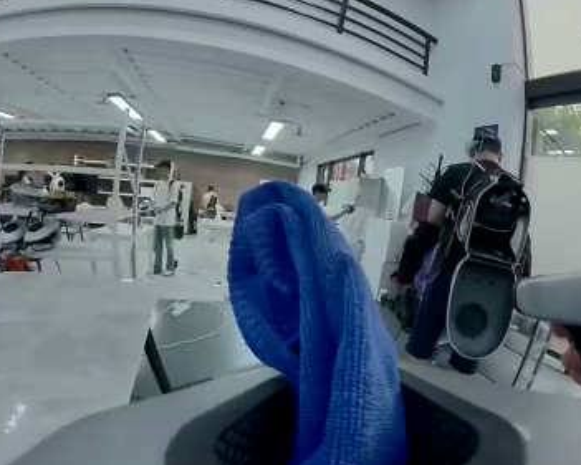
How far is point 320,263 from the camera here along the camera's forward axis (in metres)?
0.091

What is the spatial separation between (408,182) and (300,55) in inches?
72.43

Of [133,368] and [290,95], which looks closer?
[133,368]

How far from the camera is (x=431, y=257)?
1983 mm

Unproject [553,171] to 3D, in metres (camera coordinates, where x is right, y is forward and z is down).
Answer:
(2.371, 1.486, -0.631)

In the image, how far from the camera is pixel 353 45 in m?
2.182

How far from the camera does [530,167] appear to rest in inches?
67.69

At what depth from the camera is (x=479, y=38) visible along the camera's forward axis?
197.6 centimetres

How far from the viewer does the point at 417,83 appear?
241.6 centimetres

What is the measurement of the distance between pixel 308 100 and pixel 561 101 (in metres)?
3.198

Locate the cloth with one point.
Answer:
[316, 373]

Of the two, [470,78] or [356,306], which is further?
[470,78]

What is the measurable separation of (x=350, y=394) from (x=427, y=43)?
4.135 meters

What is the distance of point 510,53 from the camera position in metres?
1.626

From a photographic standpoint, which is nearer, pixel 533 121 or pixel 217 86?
pixel 533 121

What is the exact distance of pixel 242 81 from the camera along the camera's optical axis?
321.0 cm

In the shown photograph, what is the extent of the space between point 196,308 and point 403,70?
3.285m

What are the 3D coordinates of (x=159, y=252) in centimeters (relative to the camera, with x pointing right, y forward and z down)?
(-204.5, 383.6, 28.8)
